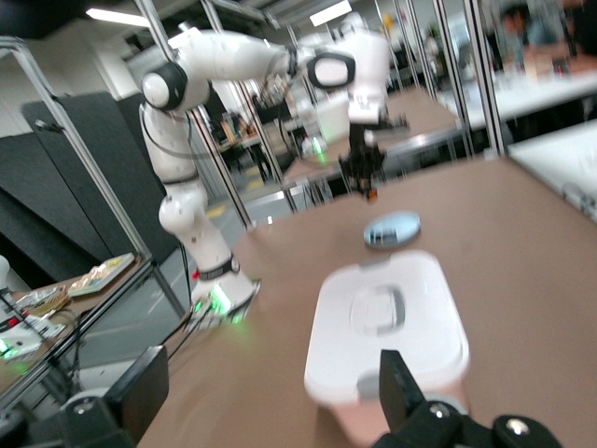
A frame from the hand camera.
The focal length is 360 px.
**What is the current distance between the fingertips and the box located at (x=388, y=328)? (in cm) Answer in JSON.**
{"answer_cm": 43.1}

